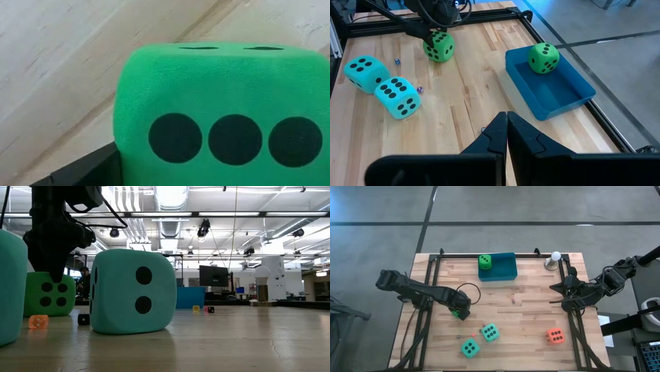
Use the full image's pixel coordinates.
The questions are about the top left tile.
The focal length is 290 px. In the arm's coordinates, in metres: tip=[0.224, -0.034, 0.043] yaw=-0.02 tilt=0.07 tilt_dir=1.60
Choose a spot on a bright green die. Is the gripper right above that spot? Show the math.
Bright green die: at (229, 158)
Where the gripper would land: (231, 149)
Error right in the picture: about -0.002 m
Error up in the picture: about 0.006 m (as if seen from straight overhead; perspective puts the point's pixel below the landing spot)
Picture right, in the arm's axes = (cos(yaw), sin(yaw)) = (cos(-0.02), sin(-0.02)) = (1.000, -0.020)
Picture up, in the arm's axes = (-sin(yaw), cos(yaw)) = (0.020, 1.000)
Move = error right * picture right + error up * picture up = -0.002 * (1.000, -0.020) + 0.006 * (0.020, 1.000) = (-0.002, 0.006) m
Target = tip + move = (0.224, -0.034) + (-0.002, 0.006) = (0.222, -0.028) m
Length of the move = sqrt((-0.002)^2 + 0.006^2) = 0.006 m
Lined up (within 0.02 m)? 0.006 < 0.02, so yes
